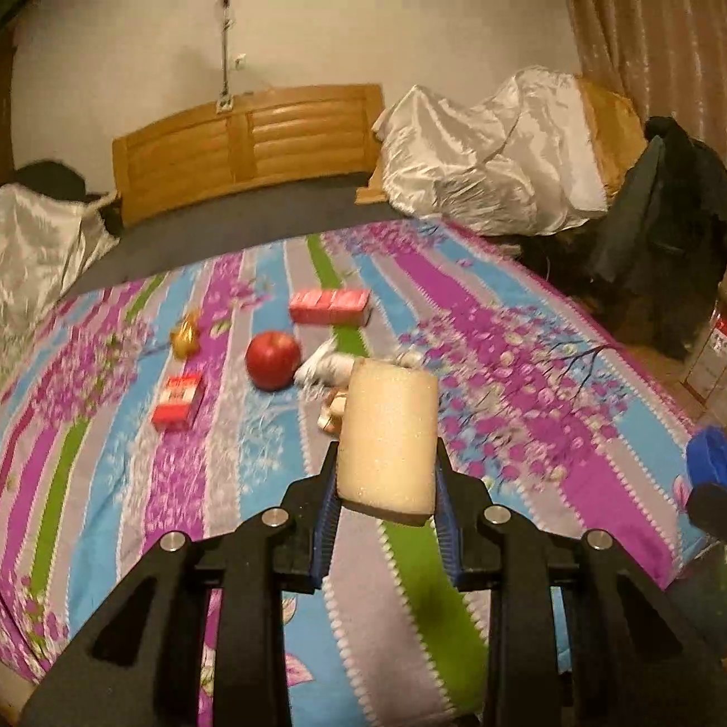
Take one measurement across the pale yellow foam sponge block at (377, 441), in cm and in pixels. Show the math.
True size: about 3.0 cm
Endpoints: (339, 438), (437, 446)
Size in the image = sqrt((437 - 339)^2 + (446 - 438)^2) = 98 px
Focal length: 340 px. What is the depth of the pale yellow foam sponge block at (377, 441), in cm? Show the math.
Distance from the camera = focal length * true size / size in the image = 340 * 3.0 / 98 = 10.4 cm
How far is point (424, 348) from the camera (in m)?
0.491
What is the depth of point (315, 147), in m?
1.476
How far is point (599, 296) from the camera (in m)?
1.502
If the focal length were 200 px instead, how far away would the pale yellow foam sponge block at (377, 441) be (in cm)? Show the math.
Distance from the camera = focal length * true size / size in the image = 200 * 3.0 / 98 = 6.1 cm
